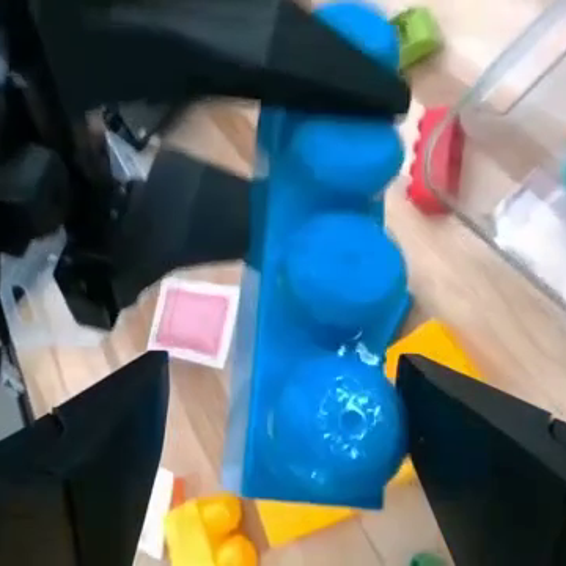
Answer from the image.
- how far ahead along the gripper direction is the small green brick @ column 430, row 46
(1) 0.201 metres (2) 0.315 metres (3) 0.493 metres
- 2
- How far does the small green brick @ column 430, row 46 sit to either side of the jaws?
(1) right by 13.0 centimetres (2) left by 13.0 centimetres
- 1
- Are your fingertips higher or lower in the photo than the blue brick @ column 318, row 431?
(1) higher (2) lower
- 1
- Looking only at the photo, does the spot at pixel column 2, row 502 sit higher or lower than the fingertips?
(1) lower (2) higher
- 1
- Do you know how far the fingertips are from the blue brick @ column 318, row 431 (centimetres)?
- 1.8 centimetres
